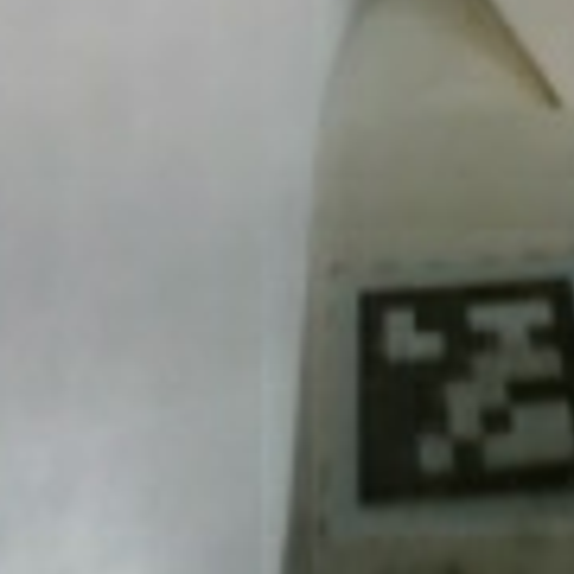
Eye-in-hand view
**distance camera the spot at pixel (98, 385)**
15.3 centimeters.

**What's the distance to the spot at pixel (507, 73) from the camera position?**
11.9 centimeters.

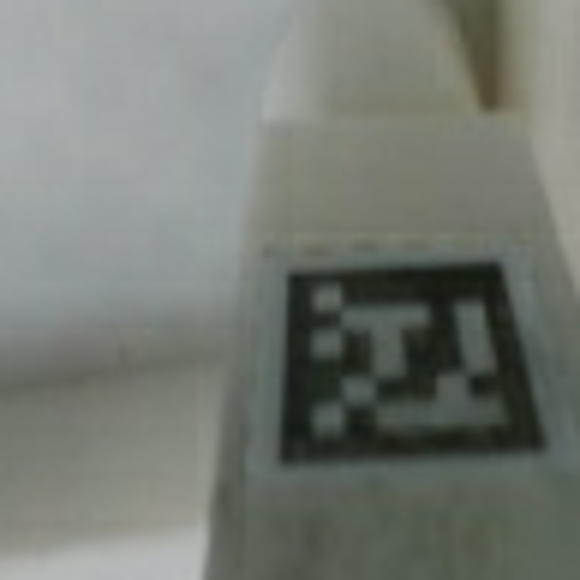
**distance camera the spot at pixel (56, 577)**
13.3 centimeters.

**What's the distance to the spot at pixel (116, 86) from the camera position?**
14.1 centimeters.

